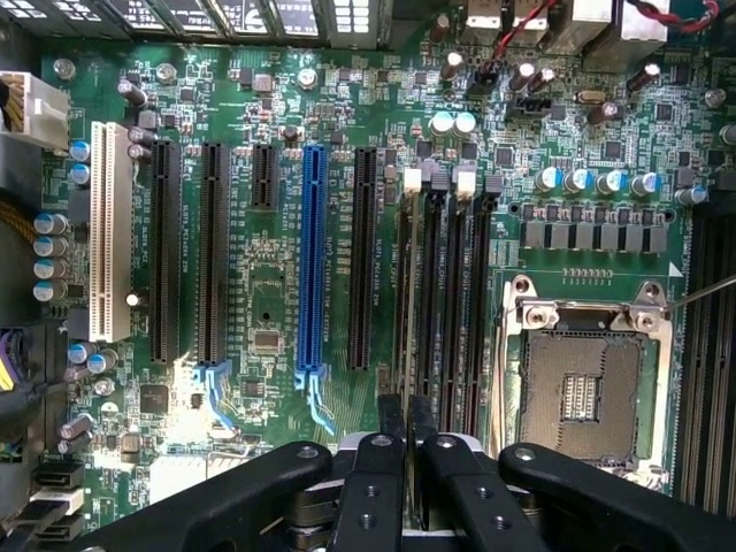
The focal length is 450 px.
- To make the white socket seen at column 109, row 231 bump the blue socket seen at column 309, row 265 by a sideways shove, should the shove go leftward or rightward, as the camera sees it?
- Rightward.
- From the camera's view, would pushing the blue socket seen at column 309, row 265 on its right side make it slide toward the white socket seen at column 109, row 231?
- Yes.
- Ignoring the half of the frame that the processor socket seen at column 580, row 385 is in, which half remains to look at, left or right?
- Left.
